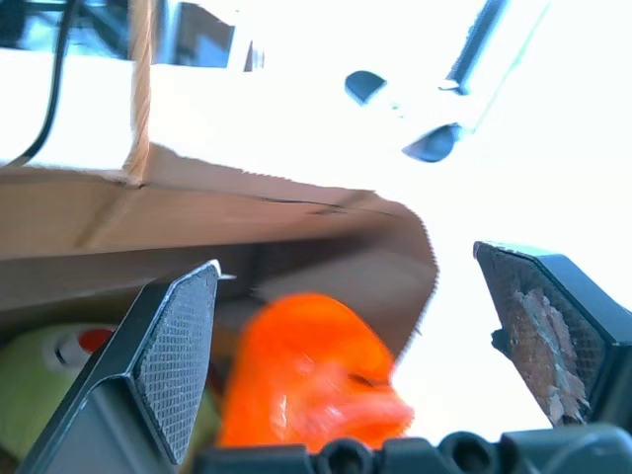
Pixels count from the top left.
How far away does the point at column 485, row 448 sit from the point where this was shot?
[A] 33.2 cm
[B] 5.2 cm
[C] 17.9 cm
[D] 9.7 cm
B
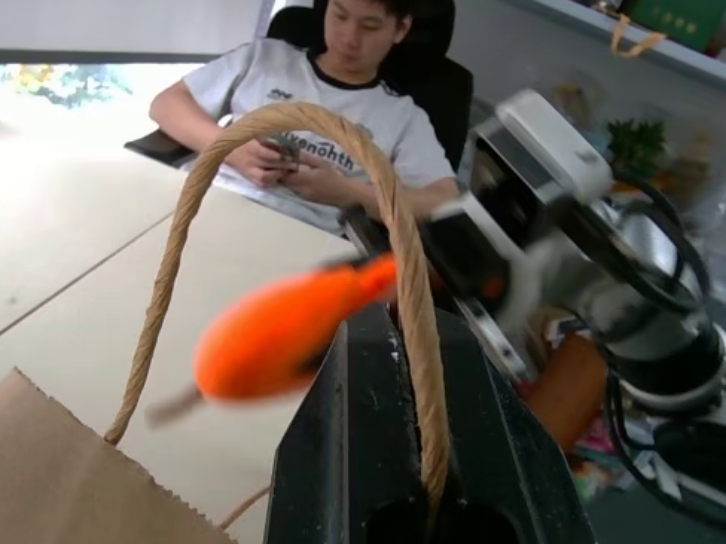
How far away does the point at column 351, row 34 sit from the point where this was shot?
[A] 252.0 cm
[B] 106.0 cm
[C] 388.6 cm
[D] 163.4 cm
B
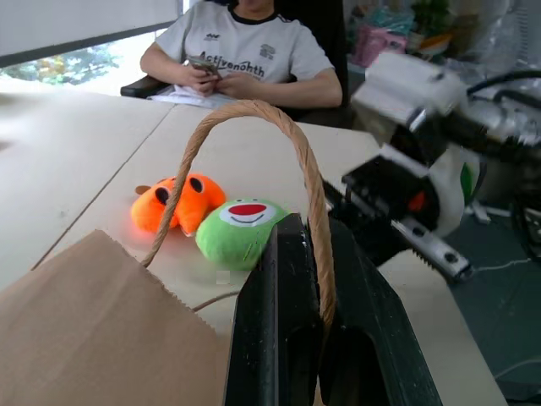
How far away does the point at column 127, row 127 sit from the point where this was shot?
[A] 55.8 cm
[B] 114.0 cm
A
